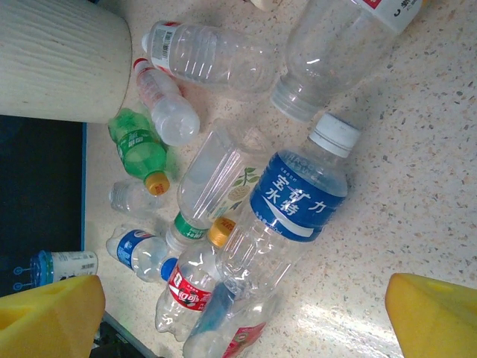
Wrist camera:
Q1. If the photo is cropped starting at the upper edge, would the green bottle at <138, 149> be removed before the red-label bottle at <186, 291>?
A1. yes

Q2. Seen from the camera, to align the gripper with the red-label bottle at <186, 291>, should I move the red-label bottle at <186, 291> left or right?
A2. right

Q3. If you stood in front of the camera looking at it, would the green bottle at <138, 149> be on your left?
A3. no

